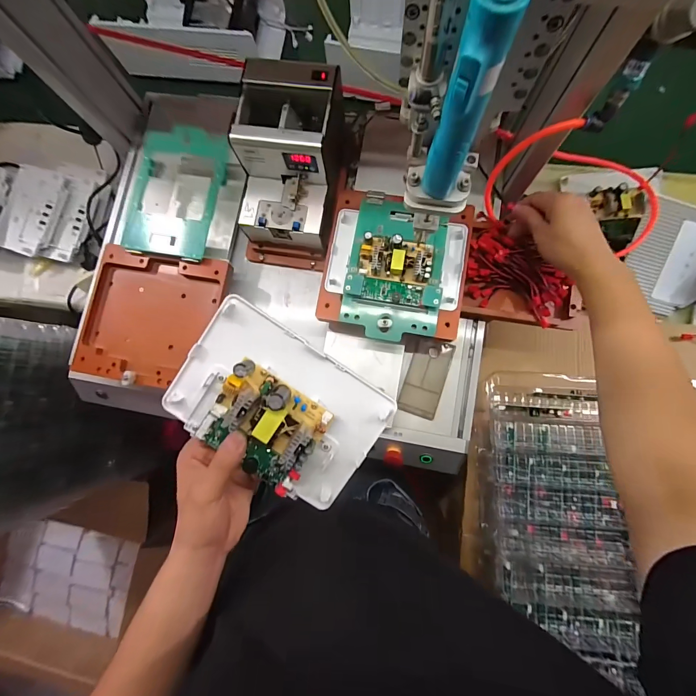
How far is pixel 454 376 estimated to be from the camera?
0.517 meters

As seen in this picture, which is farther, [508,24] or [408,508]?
[408,508]

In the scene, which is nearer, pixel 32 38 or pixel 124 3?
pixel 32 38

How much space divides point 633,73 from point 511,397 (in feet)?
1.292

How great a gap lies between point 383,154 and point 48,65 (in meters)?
0.474

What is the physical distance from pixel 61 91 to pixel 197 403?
1.728 feet

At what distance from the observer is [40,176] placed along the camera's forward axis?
0.726 metres

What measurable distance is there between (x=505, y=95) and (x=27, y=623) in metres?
1.925

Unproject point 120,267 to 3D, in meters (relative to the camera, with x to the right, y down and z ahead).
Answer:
(-0.348, -0.124, 0.518)

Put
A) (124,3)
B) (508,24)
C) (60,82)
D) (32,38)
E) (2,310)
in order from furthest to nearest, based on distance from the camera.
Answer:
1. (2,310)
2. (124,3)
3. (60,82)
4. (32,38)
5. (508,24)

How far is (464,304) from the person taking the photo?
1.721ft

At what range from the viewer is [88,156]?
0.780 metres

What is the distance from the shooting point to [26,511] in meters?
0.628

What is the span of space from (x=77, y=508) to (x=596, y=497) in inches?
58.09

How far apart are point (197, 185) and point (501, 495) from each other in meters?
0.689

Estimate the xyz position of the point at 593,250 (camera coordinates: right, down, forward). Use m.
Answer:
(0.271, -0.107, 0.374)

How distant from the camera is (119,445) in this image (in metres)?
0.811

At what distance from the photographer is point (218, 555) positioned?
326 millimetres

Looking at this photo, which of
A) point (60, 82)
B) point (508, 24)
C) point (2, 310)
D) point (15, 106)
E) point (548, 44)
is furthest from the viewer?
point (15, 106)

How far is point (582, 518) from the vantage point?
466 mm

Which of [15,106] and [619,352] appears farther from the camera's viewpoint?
[15,106]

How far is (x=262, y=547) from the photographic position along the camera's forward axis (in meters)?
0.427

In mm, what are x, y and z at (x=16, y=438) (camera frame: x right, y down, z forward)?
(-586, 160, 599)
